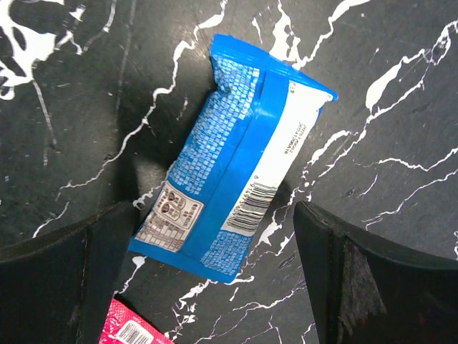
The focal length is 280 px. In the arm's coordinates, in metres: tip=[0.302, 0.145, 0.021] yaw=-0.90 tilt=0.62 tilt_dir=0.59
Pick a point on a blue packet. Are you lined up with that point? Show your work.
Blue packet: at (252, 128)
Where the gripper would land, going straight down: (214, 206)
Offset right in the image ≈ 0.016 m
Offset up in the image ≈ 0.042 m
Image right, in the arm's axes = (cos(yaw), sin(yaw)) = (cos(-0.90), sin(-0.90)) = (0.622, -0.783)
Image up, in the arm's axes = (-sin(yaw), cos(yaw)) = (0.783, 0.622)
Move = offset right · image right + offset up · image up = 0.016 · (0.622, -0.783) + 0.042 · (0.783, 0.622) = (0.043, 0.014) m
Goal = tip + move = (0.302, 0.145) + (0.043, 0.014) = (0.345, 0.159) m
Distance to move = √(0.043² + 0.014²) = 0.045 m
Lined up (within 0.02 m)? 0.045 ≥ 0.02, so no
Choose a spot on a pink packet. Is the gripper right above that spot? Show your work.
Pink packet: at (124, 327)
Where the gripper would land, going straight down: (214, 206)
Offset right in the image ≈ -0.055 m
Offset up in the image ≈ -0.082 m
Image right, in the arm's axes = (cos(yaw), sin(yaw)) = (cos(-0.90), sin(-0.90)) = (0.622, -0.783)
Image up, in the arm's axes = (-sin(yaw), cos(yaw)) = (0.783, 0.622)
Move = offset right · image right + offset up · image up = -0.055 · (0.622, -0.783) + (-0.082) · (0.783, 0.622) = (-0.098, -0.008) m
Goal = tip + move = (0.302, 0.145) + (-0.098, -0.008) = (0.204, 0.137) m
Distance to move = √((-0.098)² + (-0.008)²) = 0.098 m
Lined up (within 0.02 m)? 0.098 ≥ 0.02, so no
